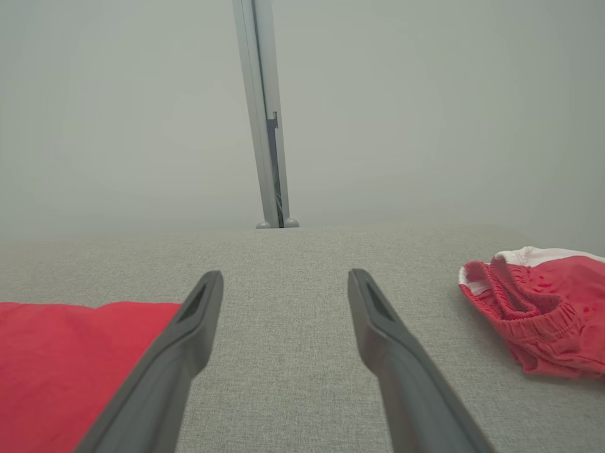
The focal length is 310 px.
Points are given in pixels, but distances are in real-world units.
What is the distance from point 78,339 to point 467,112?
2.539ft

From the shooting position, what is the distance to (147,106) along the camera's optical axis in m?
0.700

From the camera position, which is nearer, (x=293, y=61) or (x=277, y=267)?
(x=277, y=267)

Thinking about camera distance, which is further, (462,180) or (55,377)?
(462,180)

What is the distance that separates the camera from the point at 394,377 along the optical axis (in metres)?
0.072

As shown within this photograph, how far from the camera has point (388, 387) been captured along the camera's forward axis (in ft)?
0.243

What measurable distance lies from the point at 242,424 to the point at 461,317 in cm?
22.4

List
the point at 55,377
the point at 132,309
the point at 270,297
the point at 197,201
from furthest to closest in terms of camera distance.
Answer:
1. the point at 197,201
2. the point at 270,297
3. the point at 132,309
4. the point at 55,377

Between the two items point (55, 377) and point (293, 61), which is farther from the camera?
point (293, 61)

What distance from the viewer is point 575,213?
76.6cm

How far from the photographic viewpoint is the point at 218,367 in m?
0.255

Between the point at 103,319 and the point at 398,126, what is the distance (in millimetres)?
664

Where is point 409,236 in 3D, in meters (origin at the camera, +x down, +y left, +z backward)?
(0.015, -0.152, -0.458)

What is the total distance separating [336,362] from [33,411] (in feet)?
0.763

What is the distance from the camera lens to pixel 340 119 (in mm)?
711

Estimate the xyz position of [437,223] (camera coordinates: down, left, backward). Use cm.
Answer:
(-0.5, -21.2, -50.5)

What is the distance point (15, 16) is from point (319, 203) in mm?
778

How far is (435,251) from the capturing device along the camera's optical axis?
1.357ft

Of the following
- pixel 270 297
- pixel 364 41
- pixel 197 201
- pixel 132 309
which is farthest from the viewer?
pixel 197 201

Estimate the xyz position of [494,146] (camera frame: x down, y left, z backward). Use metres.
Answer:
(-0.173, -0.417, -0.715)

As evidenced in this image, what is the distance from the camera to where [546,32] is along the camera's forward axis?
61.1 cm

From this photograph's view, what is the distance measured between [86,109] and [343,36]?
59.3 centimetres

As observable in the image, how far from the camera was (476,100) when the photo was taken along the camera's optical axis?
677 mm
